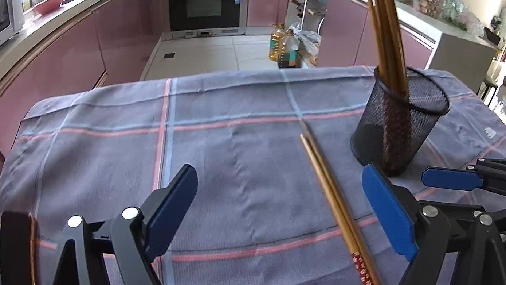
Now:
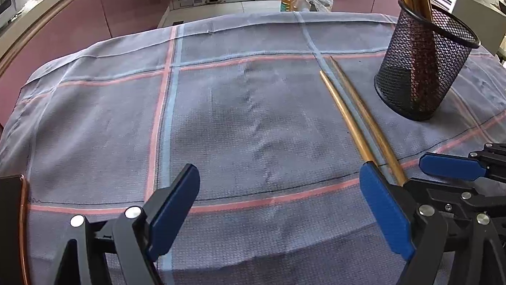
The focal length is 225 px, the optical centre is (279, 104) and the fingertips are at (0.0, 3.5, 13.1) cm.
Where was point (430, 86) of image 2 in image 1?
[402, 147]
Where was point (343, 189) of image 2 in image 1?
[316, 242]
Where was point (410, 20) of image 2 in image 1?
[384, 92]
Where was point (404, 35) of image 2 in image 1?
[377, 103]
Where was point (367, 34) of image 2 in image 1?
[347, 90]
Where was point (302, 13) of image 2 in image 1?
[286, 71]
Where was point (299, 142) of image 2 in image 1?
[279, 202]
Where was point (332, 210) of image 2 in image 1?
[306, 259]
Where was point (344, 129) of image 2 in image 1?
[319, 190]
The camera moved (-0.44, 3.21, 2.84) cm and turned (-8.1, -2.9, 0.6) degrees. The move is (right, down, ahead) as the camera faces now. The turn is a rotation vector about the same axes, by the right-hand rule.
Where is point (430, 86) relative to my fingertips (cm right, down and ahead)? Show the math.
Match in image 1: (402, 147)
Lens distortion: too large to triangulate
Estimated depth ~ 17.4 cm
Right of the camera ~ 14.1 cm
Down from the camera ~ -1.6 cm
From the fingertips = (right, down, depth) - fingertips = (14.1, -1.6, 17.4) - (0.0, 3.5, 13.1) = (14.1, -5.1, 4.3) cm
Between the fingers? no
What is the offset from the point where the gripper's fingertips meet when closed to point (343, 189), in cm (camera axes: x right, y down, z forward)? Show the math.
Match in image 1: (316, 242)
Lens distortion: significant, but it mostly cancels in the depth
With the camera's turn undone = (316, 242) rotated by (8.1, 2.9, -0.6) degrees = (326, 202)
Disparity in x = 326 - 343 = -17 px
Pixels from centre = 326 - 279 = 47 px
Depth = (focal length * move right - pixels from centre * move ahead) / disparity = (225 * (-0.44) - 47 * 2.84) / (-17) = (-99 - 133.48) / (-17) = -232.48 / (-17) = 13.7 cm
Right of the camera ~ 4.2 cm
Down from the camera ~ 5.6 cm
From the fingertips = (right, down, depth) - fingertips = (4.2, 5.6, 13.7) - (0.0, 3.5, 13.1) = (4.2, 2.1, 0.6) cm
Between the fingers? no
